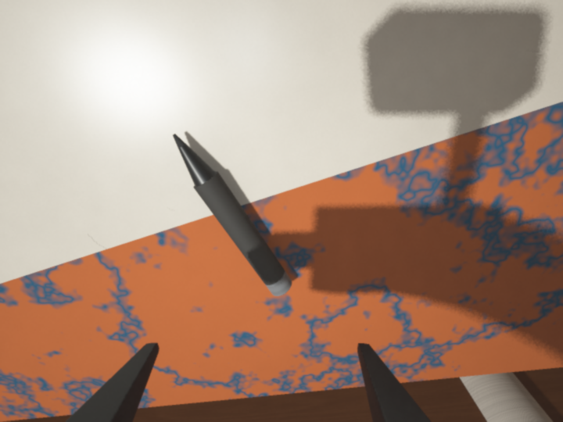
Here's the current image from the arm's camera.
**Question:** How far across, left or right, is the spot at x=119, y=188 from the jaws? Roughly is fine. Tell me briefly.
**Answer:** Maybe 8 centimeters left.

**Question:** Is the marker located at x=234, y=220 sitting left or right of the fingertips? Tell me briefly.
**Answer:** The marker located at x=234, y=220? left.

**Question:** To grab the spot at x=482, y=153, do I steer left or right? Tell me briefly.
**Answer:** Looks like right.

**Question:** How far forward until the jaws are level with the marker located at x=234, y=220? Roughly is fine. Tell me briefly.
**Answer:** 6 centimeters more.

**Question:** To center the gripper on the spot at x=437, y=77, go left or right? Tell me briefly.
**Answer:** Right for the spot at x=437, y=77.

